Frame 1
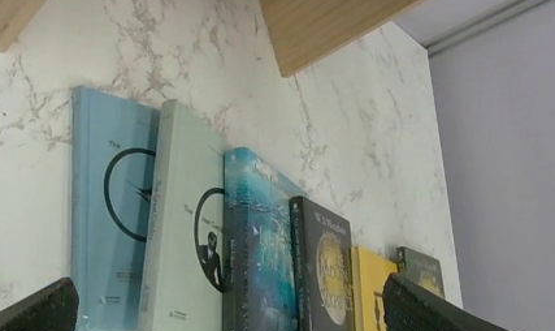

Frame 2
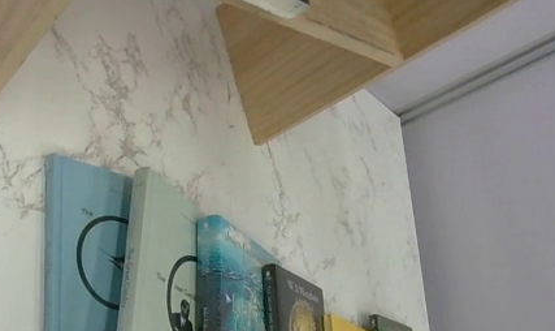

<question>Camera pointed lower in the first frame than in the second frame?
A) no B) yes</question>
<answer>B</answer>
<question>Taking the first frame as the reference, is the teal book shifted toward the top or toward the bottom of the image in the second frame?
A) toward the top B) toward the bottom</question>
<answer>B</answer>
